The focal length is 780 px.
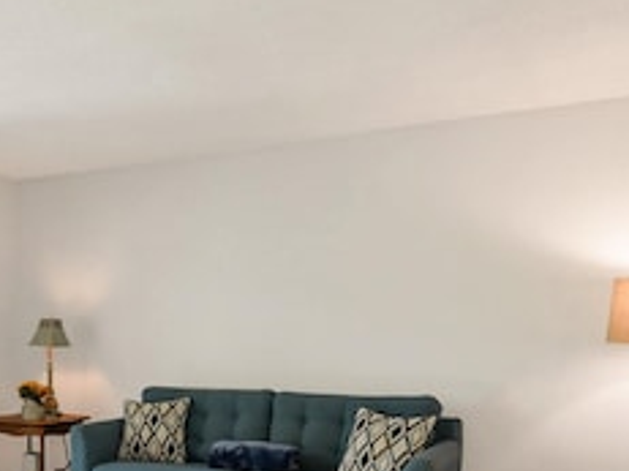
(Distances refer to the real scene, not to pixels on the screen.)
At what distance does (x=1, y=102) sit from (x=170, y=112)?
0.97m

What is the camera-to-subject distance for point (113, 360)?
5.66 metres

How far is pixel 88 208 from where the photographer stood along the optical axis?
5.91m

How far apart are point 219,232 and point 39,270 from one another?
1.61 metres

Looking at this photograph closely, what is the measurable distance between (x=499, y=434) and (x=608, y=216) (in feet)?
4.27

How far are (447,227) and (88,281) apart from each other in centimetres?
261

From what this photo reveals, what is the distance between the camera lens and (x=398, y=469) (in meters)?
4.17

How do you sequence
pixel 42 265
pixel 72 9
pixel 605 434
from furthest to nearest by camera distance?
pixel 42 265, pixel 605 434, pixel 72 9

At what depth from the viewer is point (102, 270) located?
579 cm

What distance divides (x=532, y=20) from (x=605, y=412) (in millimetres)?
2149

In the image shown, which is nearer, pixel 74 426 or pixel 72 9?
pixel 72 9

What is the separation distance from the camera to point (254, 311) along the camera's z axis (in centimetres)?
534

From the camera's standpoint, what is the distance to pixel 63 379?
5770mm

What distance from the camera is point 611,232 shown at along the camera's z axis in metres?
4.76

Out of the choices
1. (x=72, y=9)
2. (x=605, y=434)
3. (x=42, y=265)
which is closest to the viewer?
(x=72, y=9)

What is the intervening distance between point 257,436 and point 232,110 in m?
1.98

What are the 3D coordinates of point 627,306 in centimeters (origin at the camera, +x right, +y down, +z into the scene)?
(140, 37, 418)

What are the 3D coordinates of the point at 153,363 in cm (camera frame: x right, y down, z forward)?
(-117, 93, 554)

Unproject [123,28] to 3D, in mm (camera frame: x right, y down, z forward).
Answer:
(-828, -879, 3388)

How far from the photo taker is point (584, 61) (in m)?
4.20

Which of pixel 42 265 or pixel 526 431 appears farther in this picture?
pixel 42 265

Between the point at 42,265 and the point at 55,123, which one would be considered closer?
the point at 55,123

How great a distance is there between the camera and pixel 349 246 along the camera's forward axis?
5.18 m
